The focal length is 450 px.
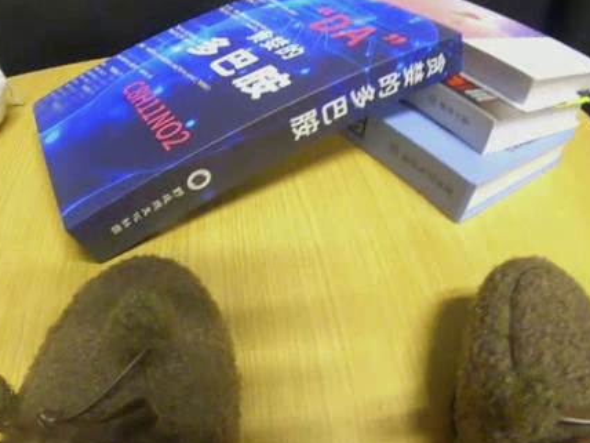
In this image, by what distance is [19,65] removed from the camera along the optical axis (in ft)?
1.588

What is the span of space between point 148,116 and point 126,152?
1.30 inches

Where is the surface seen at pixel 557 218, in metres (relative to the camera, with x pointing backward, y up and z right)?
(-0.295, 0.011, 0.195)

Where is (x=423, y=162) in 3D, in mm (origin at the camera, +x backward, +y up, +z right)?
(-283, 45, 84)

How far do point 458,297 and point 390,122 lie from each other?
0.140 m

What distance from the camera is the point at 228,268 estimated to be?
24.1 cm

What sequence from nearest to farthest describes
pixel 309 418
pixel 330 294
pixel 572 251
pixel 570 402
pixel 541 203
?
pixel 570 402, pixel 309 418, pixel 330 294, pixel 572 251, pixel 541 203

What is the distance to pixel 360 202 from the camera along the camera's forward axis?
291 millimetres

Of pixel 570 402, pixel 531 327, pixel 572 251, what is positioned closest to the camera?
pixel 570 402

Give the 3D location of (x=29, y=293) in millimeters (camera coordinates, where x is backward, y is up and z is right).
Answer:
(-217, -42, -146)

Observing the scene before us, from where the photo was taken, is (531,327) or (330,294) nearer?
(531,327)

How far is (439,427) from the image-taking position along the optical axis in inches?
6.75

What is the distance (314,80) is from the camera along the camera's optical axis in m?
0.242

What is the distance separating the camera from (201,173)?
23.3cm

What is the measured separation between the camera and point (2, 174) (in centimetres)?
29.9

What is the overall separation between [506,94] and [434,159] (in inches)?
3.12

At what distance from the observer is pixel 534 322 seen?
0.154 m

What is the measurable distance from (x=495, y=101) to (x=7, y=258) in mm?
332

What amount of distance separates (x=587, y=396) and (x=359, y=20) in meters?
0.280

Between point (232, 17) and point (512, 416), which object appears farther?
point (232, 17)

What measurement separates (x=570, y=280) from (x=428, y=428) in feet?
0.317

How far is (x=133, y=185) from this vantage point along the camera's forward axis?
0.705ft

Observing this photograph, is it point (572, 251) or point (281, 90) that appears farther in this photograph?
point (572, 251)
